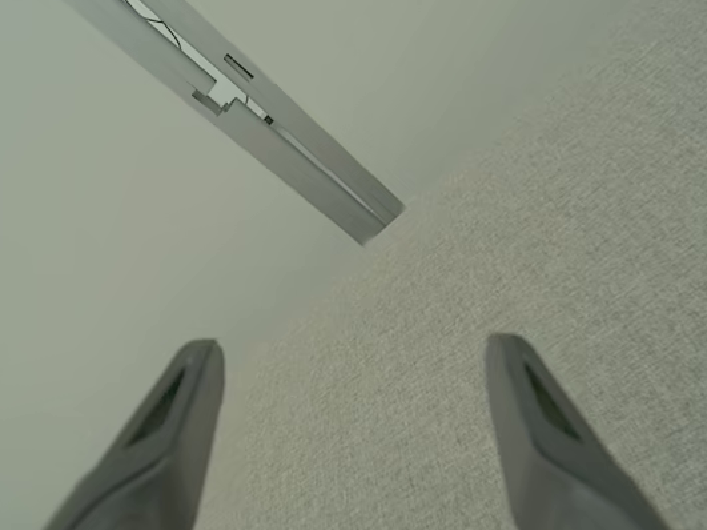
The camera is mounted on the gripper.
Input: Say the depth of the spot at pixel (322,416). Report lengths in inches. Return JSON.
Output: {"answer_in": 14.0}
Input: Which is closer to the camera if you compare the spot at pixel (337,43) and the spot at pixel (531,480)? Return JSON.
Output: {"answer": "spot at pixel (531,480)"}
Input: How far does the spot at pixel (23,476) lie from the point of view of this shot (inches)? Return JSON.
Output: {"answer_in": 39.7}
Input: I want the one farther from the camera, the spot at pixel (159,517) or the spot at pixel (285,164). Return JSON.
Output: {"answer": "spot at pixel (285,164)"}
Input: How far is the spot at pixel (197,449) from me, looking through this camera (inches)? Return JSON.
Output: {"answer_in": 3.6}
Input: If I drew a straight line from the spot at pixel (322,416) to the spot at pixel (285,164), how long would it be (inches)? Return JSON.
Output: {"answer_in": 17.9}
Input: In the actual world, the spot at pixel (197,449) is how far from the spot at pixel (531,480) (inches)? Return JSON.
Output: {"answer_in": 1.8}
